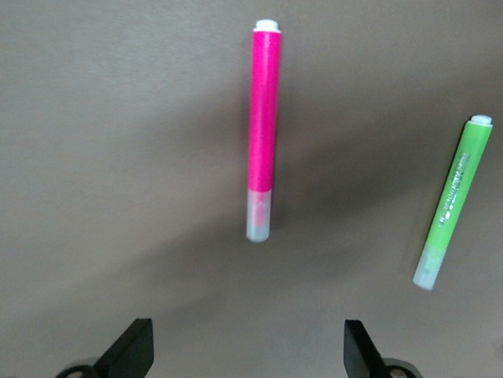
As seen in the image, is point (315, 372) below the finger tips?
Yes.
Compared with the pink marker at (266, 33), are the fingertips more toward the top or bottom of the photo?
The fingertips are nearer the bottom of the photo than the pink marker at (266, 33).
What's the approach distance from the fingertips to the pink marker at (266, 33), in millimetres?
For the fingertips to be even with the pink marker at (266, 33), the arm must advance 21mm.
